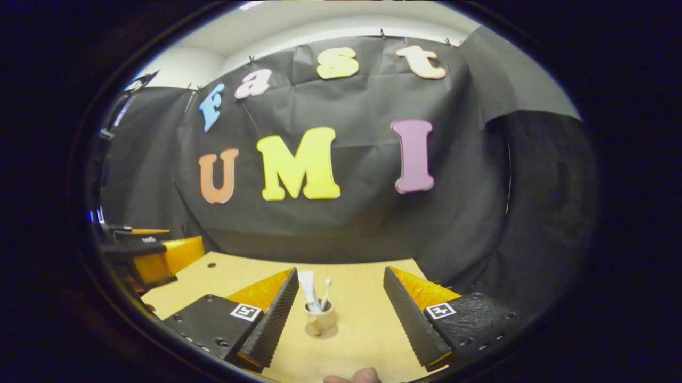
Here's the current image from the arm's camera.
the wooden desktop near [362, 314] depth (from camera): 407 mm
